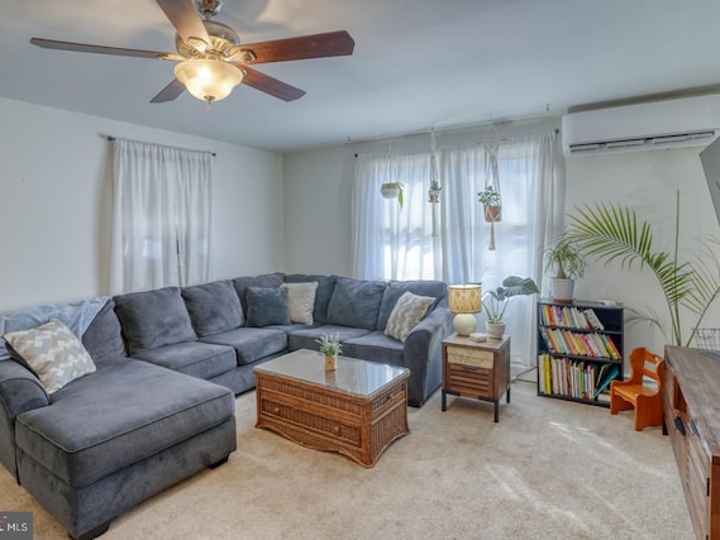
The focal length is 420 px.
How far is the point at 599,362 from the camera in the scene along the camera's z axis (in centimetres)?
334

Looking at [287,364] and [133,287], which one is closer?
[287,364]

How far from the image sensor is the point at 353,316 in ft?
14.0

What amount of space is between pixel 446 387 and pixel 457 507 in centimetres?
120

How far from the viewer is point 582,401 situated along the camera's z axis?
132 inches

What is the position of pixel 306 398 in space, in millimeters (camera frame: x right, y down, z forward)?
(-342, 825, 2686)

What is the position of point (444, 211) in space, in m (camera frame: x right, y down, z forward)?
(0.86, -0.59, 4.29)

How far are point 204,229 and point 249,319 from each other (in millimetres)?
1053

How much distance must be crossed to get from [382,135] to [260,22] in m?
2.63

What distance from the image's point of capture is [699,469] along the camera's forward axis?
1.73m

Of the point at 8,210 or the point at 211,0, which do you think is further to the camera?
the point at 8,210

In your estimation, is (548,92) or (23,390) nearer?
(23,390)

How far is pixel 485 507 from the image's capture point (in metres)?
2.10

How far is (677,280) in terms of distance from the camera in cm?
328

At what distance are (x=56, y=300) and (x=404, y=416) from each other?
285 cm

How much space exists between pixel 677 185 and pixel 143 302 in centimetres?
438

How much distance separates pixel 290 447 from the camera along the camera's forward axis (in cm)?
271

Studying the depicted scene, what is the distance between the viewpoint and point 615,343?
10.9ft

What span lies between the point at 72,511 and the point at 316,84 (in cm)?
272

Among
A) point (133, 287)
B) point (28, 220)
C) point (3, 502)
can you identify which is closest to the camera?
point (3, 502)

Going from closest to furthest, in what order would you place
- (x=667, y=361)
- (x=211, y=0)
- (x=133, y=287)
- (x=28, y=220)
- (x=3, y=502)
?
1. (x=211, y=0)
2. (x=3, y=502)
3. (x=667, y=361)
4. (x=28, y=220)
5. (x=133, y=287)

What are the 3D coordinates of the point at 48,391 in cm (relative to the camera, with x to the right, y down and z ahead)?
(-181, 71, 241)

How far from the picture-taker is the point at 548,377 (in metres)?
3.49
